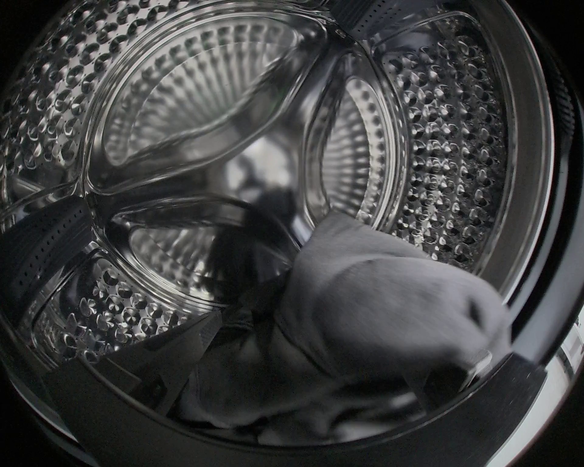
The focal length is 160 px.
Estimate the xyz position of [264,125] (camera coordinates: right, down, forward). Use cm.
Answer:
(-2.8, -11.2, 14.4)

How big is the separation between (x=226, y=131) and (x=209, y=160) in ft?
0.115

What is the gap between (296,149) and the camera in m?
0.167

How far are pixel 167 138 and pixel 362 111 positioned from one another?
273mm

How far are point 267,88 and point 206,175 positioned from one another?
0.384 feet

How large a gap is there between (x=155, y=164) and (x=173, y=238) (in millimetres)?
102

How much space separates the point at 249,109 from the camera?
13.6cm

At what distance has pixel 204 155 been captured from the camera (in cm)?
14.3

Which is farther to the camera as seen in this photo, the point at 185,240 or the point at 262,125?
the point at 185,240

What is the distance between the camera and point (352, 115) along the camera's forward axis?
194mm

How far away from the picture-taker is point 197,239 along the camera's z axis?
0.671ft

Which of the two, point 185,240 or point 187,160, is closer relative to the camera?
point 187,160

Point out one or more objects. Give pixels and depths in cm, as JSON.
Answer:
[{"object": "drum", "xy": [200, 122], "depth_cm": 13.1}]

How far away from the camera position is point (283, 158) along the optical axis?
6.62 inches

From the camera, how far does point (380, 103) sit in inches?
7.80

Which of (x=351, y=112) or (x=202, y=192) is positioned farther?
(x=351, y=112)

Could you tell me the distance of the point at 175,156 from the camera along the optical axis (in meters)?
0.137

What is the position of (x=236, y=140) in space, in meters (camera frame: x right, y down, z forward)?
(-0.057, -0.096, 0.144)
